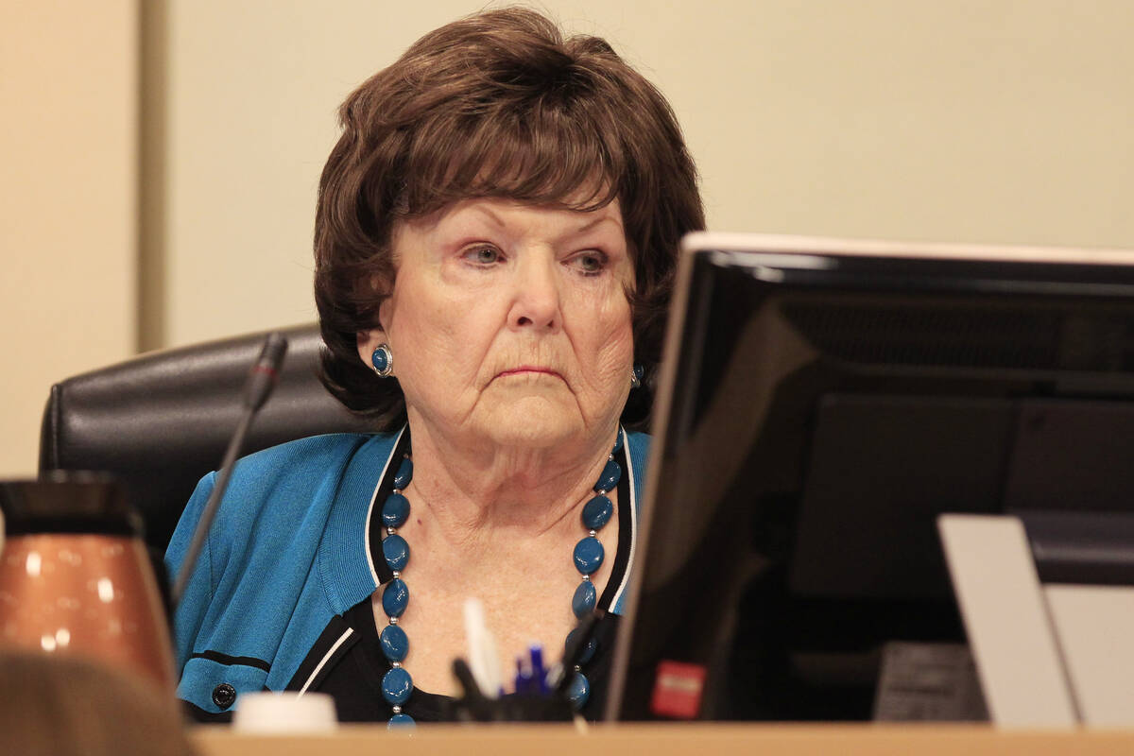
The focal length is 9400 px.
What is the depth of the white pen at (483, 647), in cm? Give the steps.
Opposite edges: (468, 599), (493, 697)
Actual size across the line of sight ≈ 5.3 cm
Size in the image = sqrt((493 - 468)^2 + (697 - 599)^2) = 101 px
Depth = focal length * actual size / size in the image = 9400 * 5.3 / 101 = 493.3 cm
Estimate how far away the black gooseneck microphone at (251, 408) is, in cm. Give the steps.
Opposite edges: (282, 335), (170, 597)
Actual size across the line of sight ≈ 15.3 cm
Size in the image = sqrt((282 - 170)^2 + (597 - 335)^2) = 285 px
Depth = focal length * actual size / size in the image = 9400 * 15.3 / 285 = 504.6 cm
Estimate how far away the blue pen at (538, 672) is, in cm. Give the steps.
Opposite edges: (537, 644), (541, 693)
Actual size across the line of sight ≈ 2.5 cm
Size in the image = sqrt((541 - 537)^2 + (693 - 644)^2) = 49 px
Depth = focal length * actual size / size in the image = 9400 * 2.5 / 49 = 479.6 cm
